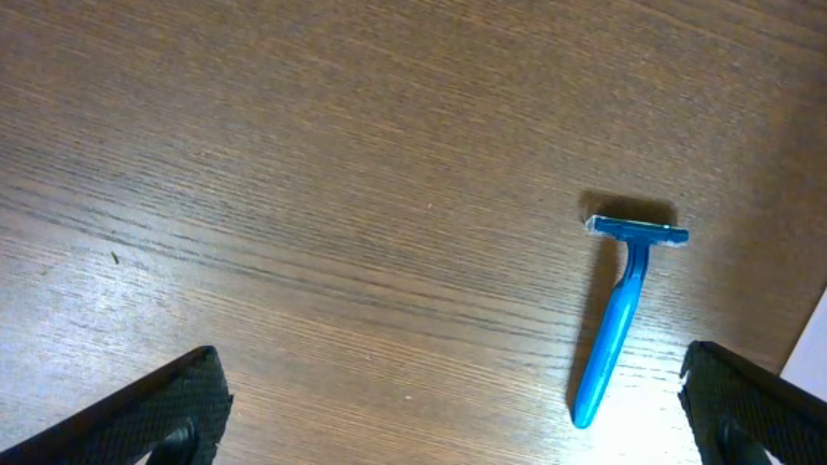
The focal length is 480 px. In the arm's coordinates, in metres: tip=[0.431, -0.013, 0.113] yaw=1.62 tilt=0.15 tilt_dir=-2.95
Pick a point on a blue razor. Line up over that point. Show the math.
Blue razor: at (640, 234)
Spot straight below the gripper: (464, 196)
Offset right in the image ≈ 0.076 m
Offset up in the image ≈ -0.013 m
Image right, in the arm's axes = (cos(yaw), sin(yaw)) = (cos(1.62), sin(1.62)) = (-0.049, 0.999)
Image up, in the arm's axes = (-sin(yaw), cos(yaw)) = (-0.999, -0.049)
Move = offset right × image right + offset up × image up = 0.076 × (-0.049, 0.999) + (-0.013) × (-0.999, -0.049) = (0.009, 0.077) m
Target = tip + move = (0.431, -0.013) + (0.009, 0.077) = (0.440, 0.064) m
Distance to move = √(0.009² + 0.077²) = 0.078 m
Lined up before the move (within 0.02 m)? 0.078 ≥ 0.02, so no
